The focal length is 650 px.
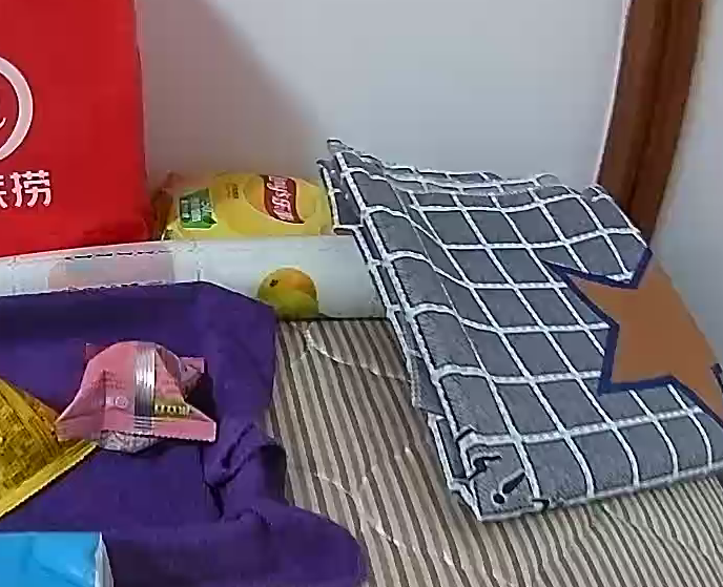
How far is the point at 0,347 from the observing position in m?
0.37

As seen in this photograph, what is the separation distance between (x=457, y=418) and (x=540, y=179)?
1.008 feet

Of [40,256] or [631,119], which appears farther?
[631,119]

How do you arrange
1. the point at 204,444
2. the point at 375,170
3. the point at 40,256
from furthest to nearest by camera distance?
the point at 375,170 > the point at 40,256 > the point at 204,444

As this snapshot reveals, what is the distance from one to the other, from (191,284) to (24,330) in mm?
114

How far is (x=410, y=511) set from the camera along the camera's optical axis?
325mm

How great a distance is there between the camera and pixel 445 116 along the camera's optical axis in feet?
1.95

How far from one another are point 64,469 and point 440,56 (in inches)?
18.42

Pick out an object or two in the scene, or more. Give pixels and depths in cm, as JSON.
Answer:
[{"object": "blue-grey checked cloth", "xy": [531, 320], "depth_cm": 43.7}]

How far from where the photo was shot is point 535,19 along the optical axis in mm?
566

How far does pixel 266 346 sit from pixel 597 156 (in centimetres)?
45.0

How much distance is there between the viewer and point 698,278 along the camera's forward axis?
0.58 meters

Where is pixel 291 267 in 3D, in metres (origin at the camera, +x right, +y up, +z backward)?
(-0.047, 0.018, -0.443)

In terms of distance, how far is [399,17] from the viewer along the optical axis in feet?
1.76

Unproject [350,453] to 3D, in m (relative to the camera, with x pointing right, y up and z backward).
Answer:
(-0.005, -0.089, -0.357)

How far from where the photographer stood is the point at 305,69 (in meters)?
0.54

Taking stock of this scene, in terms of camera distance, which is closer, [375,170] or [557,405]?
[557,405]

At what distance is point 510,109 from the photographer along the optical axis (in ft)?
1.99
